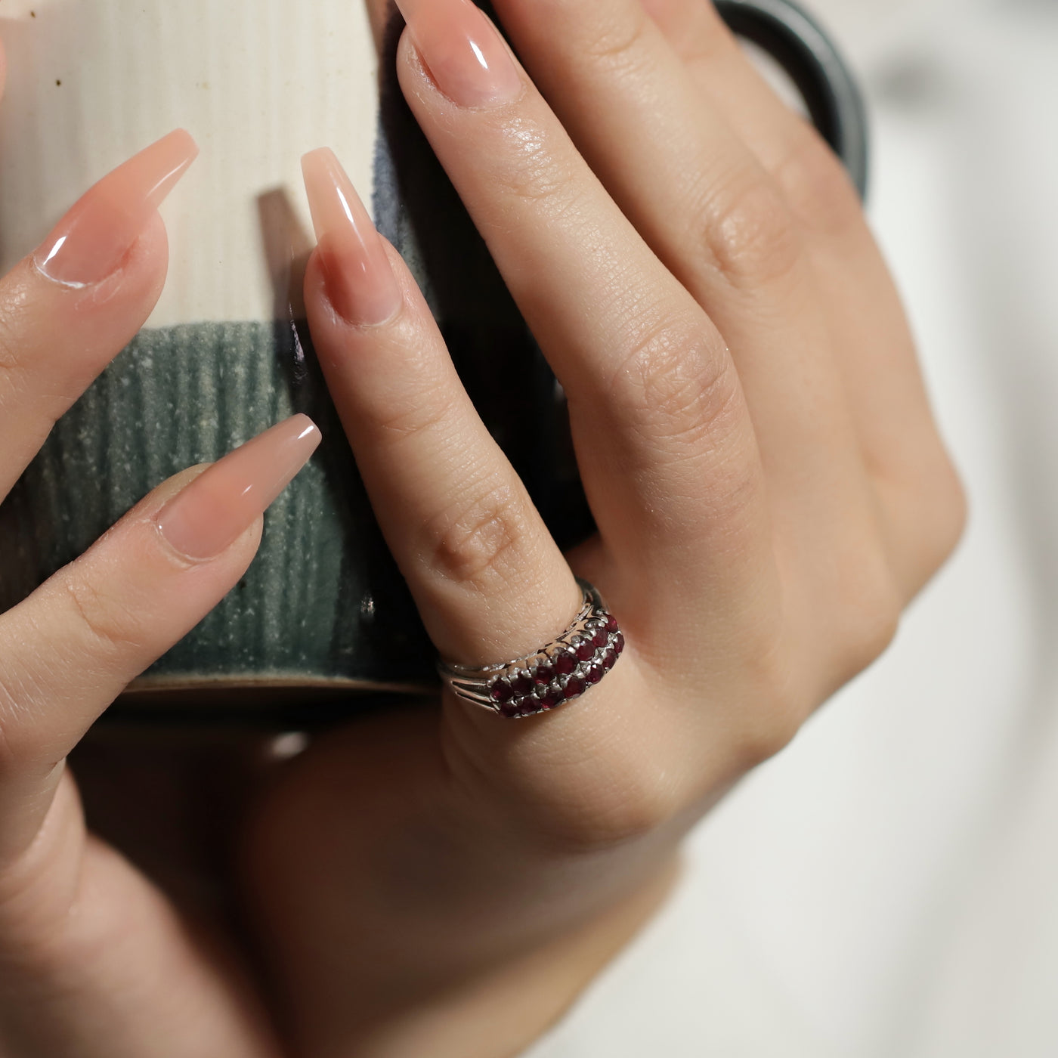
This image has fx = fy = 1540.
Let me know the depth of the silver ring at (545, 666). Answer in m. About 0.170 m.
